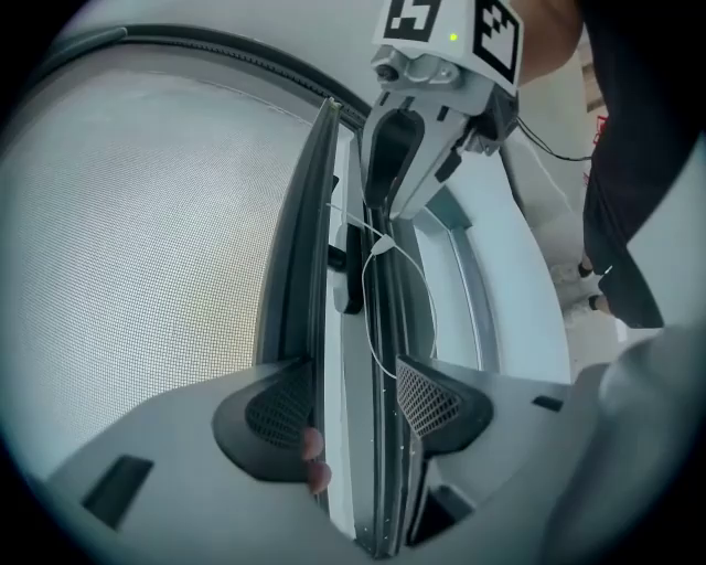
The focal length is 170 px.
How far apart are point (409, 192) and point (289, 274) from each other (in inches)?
4.12

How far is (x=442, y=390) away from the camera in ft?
0.202

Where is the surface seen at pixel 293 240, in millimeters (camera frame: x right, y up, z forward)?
(-47, 32, 128)

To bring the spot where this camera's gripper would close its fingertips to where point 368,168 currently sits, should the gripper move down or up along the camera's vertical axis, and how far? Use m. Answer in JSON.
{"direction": "up", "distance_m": 0.158}

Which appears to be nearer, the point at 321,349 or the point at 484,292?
the point at 321,349

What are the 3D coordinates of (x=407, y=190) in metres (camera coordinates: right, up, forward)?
(0.038, 0.063, 0.105)

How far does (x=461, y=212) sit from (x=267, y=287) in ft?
2.421

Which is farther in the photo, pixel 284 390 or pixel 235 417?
pixel 284 390

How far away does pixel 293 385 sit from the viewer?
0.279 feet

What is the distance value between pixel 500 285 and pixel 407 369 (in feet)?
2.285

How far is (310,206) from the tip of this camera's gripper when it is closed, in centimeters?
13.3

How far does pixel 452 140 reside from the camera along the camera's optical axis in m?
0.073

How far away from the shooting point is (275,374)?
75mm

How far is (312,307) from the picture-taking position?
120 mm

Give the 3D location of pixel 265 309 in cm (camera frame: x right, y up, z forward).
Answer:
(-6.1, -2.1, 10.8)

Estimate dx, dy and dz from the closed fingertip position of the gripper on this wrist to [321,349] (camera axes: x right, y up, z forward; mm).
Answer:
(-31, 3, 4)

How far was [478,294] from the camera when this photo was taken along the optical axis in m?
0.578

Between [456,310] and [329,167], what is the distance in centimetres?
62.0

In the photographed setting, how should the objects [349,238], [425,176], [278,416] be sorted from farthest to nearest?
[349,238]
[425,176]
[278,416]

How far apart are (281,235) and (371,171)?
0.100 m

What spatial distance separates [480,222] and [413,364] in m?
0.788

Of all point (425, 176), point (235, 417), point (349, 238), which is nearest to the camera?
point (235, 417)

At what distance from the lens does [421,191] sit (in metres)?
0.102

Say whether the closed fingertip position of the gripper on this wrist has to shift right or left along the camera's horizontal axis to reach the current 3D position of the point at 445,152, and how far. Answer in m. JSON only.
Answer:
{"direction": "right", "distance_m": 0.049}

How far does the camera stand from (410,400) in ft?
0.299

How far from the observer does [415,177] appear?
98 mm
